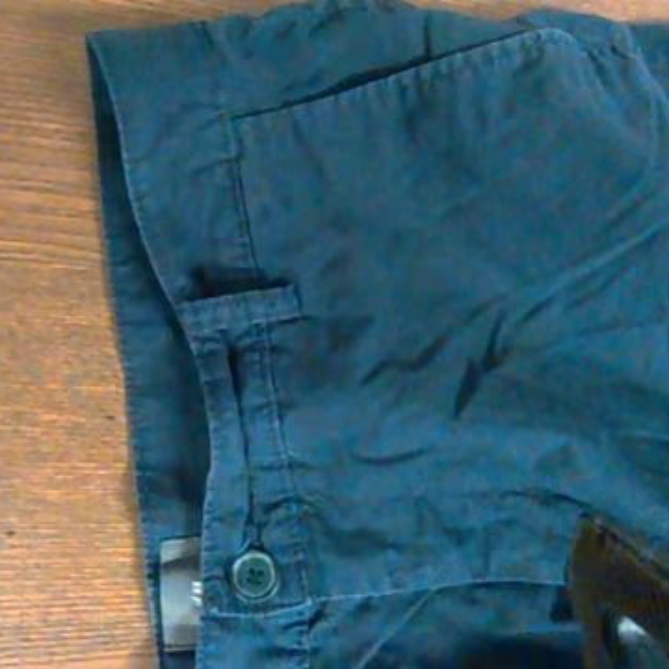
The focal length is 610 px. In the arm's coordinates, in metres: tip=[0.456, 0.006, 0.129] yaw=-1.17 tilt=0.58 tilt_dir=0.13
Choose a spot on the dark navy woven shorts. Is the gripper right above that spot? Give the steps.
Dark navy woven shorts: at (491, 235)
Going straight down, the gripper lands at: (217, 466)
Error right in the image ≈ 0.108 m
Error up in the image ≈ 0.091 m
Image right, in the arm's axes = (cos(yaw), sin(yaw)) = (cos(-1.17), sin(-1.17)) = (0.390, -0.921)
Image up, in the arm's axes = (-sin(yaw), cos(yaw)) = (0.921, 0.390)
Move = error right × image right + error up × image up = 0.108 × (0.390, -0.921) + 0.091 × (0.921, 0.390) = (0.126, -0.064) m
New position = tip + move = (0.456, 0.006) + (0.126, -0.064) = (0.582, -0.058) m
Distance to move = √(0.126² + (-0.064)²) = 0.141 m
Lined up (within 0.02 m)? 0.141 ≥ 0.02, so no
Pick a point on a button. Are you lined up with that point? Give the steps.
Button: at (255, 575)
Going straight down, the gripper lands at: (217, 466)
Error right in the image ≈ 0.014 m
Error up in the image ≈ -0.037 m
Image right, in the arm's axes = (cos(yaw), sin(yaw)) = (cos(-1.17), sin(-1.17)) = (0.390, -0.921)
Image up, in the arm's axes = (-sin(yaw), cos(yaw)) = (0.921, 0.390)
Move = error right × image right + error up × image up = 0.014 × (0.390, -0.921) + (-0.037) × (0.921, 0.390) = (-0.029, -0.027) m
New position = tip + move = (0.456, 0.006) + (-0.029, -0.027) = (0.427, -0.021) m
Distance to move = √((-0.029)² + (-0.027)²) = 0.040 m
Lined up (within 0.02 m)? 0.040 ≥ 0.02, so no
